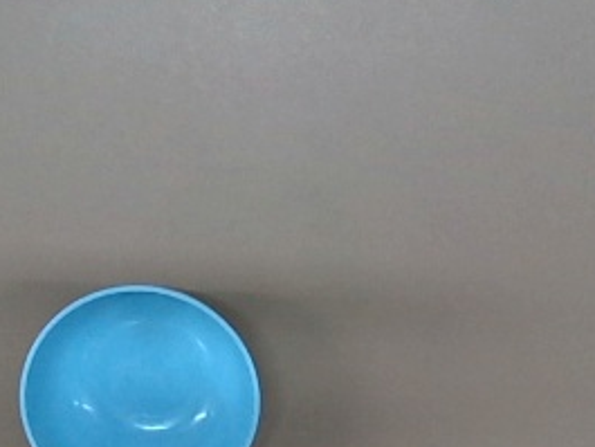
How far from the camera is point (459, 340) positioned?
0.544 meters

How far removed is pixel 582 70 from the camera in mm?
526

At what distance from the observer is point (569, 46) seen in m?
0.523

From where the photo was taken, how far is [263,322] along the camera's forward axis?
1.756 feet

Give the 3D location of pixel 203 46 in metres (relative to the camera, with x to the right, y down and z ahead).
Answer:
(-0.055, -0.103, 0.510)

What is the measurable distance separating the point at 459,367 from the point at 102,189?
0.246 metres

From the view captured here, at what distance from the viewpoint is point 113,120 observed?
51.3 cm

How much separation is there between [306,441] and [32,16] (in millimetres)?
306

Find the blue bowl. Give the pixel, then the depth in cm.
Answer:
(138,396), 52.5 cm

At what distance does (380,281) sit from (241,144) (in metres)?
0.119

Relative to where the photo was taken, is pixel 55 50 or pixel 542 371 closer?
pixel 55 50

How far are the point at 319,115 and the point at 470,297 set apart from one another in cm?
14.6

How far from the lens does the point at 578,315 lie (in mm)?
547

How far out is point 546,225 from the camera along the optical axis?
537 mm

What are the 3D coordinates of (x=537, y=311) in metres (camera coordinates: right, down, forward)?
(0.149, 0.055, 0.545)

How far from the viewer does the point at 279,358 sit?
21.22 inches

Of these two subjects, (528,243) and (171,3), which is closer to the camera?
(171,3)
